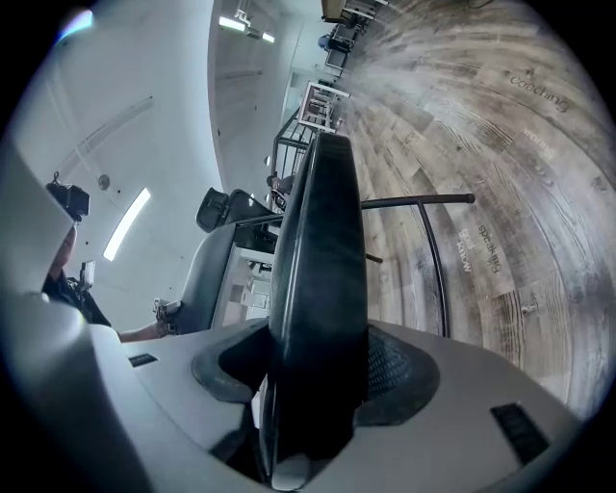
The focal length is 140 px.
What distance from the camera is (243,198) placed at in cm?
118.0
